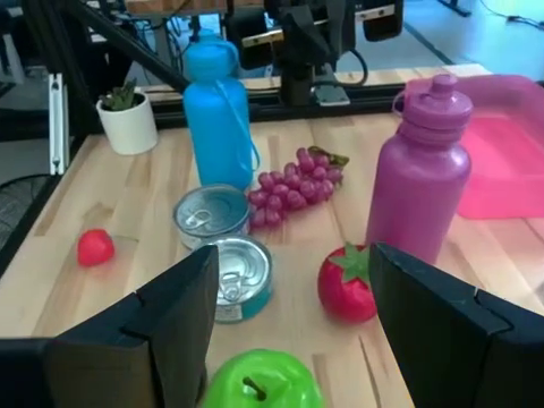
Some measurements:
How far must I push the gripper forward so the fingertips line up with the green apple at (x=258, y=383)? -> about 3.1 in
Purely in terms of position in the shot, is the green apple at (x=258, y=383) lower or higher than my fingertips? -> lower
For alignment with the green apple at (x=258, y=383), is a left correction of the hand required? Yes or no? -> yes
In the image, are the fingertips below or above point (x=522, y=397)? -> above
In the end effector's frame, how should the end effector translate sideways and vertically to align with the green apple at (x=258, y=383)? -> left: 0.6 in and down: 5.2 in
